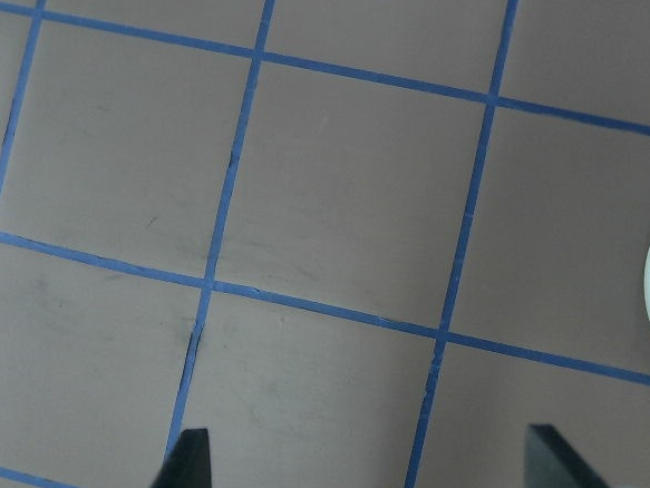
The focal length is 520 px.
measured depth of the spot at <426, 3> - 51.7 cm
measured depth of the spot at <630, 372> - 49.4 cm
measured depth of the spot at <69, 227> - 53.0 cm
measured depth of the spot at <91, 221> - 52.9 cm
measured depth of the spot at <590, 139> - 50.4 cm
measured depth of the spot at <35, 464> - 52.5 cm
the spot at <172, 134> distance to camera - 52.7 cm
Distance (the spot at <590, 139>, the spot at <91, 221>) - 50.4 cm
